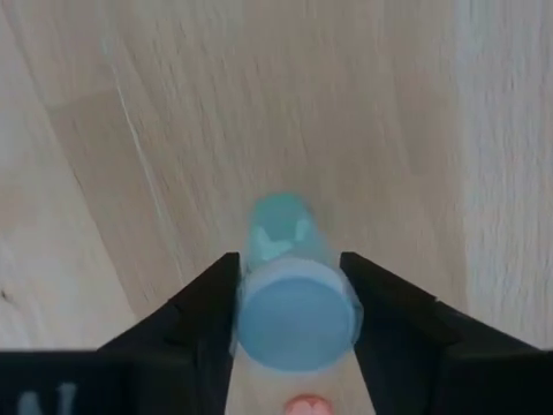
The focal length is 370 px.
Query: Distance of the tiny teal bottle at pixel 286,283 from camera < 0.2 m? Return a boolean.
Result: true
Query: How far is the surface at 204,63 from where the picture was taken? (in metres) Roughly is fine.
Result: about 0.12 m
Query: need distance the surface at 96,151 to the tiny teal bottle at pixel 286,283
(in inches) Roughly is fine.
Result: about 5 in
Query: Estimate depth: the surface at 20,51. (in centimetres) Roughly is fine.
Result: about 16 cm
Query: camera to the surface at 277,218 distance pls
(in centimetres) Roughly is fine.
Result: about 14 cm
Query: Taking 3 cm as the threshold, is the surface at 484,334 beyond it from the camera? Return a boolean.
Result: true
